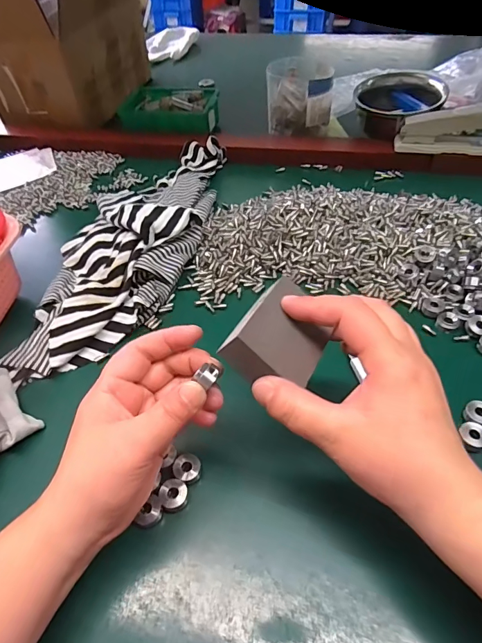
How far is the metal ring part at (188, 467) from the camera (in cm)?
29.5
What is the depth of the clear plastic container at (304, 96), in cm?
62.6
